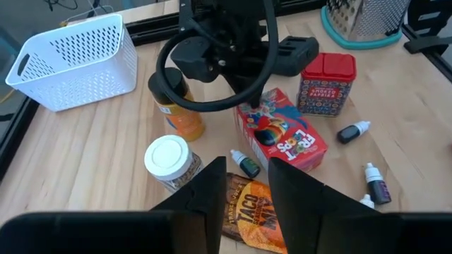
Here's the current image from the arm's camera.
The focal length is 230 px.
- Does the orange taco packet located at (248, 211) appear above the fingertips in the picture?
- No.
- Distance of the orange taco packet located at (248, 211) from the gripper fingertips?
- 18.9 cm.
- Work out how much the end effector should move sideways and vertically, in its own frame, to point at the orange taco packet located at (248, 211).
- Right by 1.5 cm; down by 13.4 cm.
